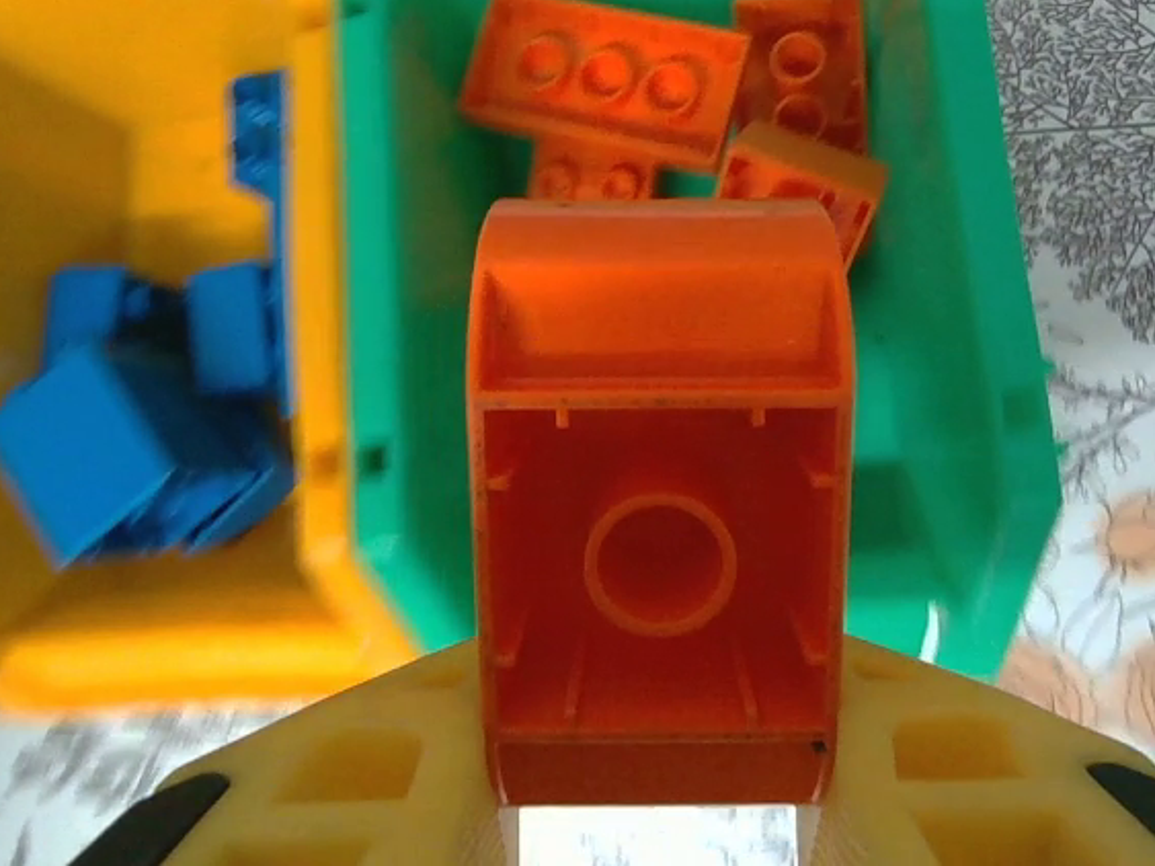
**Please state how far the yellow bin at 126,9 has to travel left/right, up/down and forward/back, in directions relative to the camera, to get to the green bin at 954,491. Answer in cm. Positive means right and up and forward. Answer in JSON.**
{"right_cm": 18.4, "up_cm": -11.0, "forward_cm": -3.3}

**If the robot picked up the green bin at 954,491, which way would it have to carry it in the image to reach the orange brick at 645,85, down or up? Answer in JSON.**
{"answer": "up"}

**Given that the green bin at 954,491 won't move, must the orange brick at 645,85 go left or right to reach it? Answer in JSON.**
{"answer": "right"}

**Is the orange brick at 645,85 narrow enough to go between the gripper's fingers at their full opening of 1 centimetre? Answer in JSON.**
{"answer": false}

